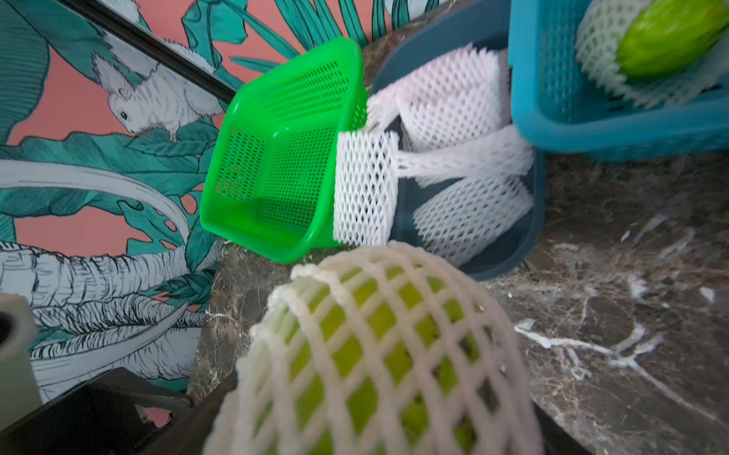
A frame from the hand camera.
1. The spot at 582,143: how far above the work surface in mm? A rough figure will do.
Around 107 mm.
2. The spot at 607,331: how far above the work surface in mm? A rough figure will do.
Around 0 mm.
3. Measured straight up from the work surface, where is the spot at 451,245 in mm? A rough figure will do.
Around 21 mm.
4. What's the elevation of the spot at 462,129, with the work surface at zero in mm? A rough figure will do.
Around 80 mm.
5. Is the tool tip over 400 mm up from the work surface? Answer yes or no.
No.
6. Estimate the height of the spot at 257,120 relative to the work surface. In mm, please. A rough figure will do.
Around 53 mm.
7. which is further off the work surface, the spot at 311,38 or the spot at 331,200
The spot at 331,200.
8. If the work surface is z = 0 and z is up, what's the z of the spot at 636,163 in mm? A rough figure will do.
Around 0 mm.
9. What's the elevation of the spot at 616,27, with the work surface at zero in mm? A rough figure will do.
Around 75 mm.
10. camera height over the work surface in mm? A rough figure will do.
Around 266 mm.
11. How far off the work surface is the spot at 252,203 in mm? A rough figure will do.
Around 16 mm.
